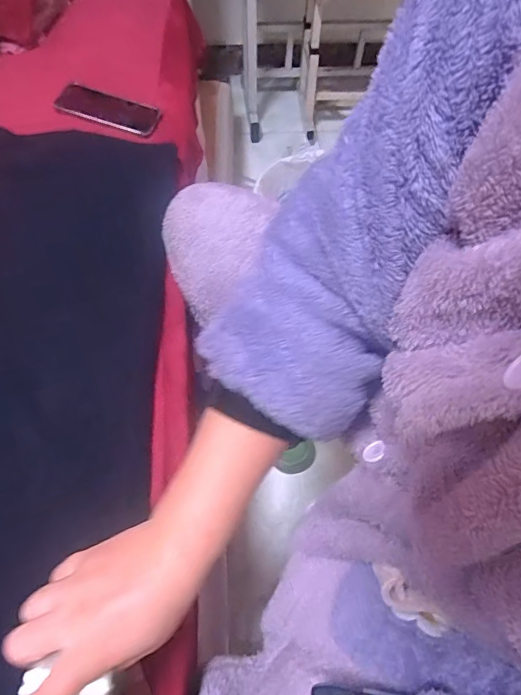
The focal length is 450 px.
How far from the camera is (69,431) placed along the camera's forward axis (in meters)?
0.465

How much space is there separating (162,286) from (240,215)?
5.26 inches

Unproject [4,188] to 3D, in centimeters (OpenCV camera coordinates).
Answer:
(-34.8, -21.6, 60.6)

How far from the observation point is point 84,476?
0.459 m

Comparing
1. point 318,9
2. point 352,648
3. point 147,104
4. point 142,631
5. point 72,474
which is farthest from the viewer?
point 318,9

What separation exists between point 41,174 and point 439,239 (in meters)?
0.583

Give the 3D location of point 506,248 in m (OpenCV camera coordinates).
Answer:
(0.109, -0.044, 0.198)

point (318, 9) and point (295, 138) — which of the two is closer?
point (318, 9)

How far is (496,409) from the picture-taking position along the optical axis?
18.0cm

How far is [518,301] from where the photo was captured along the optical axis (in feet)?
0.650

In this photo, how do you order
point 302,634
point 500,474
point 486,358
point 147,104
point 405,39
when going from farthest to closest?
point 147,104 > point 302,634 > point 405,39 > point 486,358 > point 500,474

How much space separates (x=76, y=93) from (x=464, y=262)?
2.480 ft

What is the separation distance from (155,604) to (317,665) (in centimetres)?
15.8

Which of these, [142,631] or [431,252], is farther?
[142,631]

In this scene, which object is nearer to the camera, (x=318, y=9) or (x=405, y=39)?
(x=405, y=39)

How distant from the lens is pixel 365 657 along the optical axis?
0.334 m

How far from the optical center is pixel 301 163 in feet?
3.079

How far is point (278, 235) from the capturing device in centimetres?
32.9

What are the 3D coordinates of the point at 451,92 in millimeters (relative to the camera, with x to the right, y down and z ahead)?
(93, -124, 217)

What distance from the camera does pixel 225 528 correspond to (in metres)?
0.318

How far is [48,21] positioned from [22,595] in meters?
0.983

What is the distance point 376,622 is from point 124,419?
309 millimetres

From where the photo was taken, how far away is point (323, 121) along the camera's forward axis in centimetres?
148.5
